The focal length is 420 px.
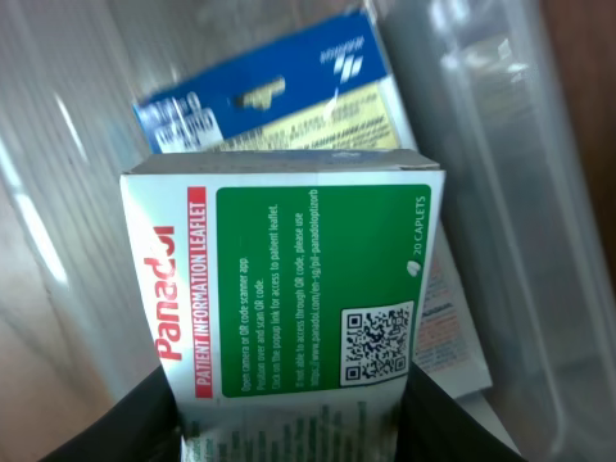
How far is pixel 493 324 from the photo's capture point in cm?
20.9

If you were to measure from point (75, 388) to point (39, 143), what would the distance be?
131 mm

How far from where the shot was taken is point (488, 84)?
0.609 ft

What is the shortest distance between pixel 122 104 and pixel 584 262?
0.754ft

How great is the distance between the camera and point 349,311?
7.0 cm

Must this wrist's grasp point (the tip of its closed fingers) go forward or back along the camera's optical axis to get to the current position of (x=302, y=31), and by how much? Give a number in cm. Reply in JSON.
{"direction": "forward", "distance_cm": 3.7}

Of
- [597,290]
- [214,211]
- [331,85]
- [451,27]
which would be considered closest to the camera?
[214,211]

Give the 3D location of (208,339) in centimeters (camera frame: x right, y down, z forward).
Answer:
(-1.7, 1.8, 6.9)

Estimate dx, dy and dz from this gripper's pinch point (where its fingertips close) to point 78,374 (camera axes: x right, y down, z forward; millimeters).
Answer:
(-119, 43, 124)

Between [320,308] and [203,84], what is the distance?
9.6cm

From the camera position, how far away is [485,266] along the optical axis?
20.3 cm

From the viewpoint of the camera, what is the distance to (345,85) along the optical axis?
0.439 feet

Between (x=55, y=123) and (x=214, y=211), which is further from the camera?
(x=55, y=123)

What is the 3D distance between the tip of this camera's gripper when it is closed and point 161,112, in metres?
0.096

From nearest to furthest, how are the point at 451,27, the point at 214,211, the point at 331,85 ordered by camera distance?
the point at 214,211
the point at 331,85
the point at 451,27

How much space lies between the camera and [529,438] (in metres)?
0.222

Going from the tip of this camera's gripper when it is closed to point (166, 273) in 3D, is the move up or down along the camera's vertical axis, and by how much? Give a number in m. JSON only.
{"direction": "up", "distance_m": 0.028}

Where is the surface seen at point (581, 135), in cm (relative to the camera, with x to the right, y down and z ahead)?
(12.2, -4.3, 19.0)

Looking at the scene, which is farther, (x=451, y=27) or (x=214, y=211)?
(x=451, y=27)

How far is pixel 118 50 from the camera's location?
0.602 feet

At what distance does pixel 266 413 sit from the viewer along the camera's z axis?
7.4 cm

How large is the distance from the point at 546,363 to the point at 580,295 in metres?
0.038

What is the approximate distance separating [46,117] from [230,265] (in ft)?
0.580

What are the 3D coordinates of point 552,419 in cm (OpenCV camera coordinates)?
(12.6, 9.7, 22.0)

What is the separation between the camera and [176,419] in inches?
2.96

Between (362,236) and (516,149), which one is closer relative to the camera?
(362,236)

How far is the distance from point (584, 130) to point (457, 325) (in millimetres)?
106
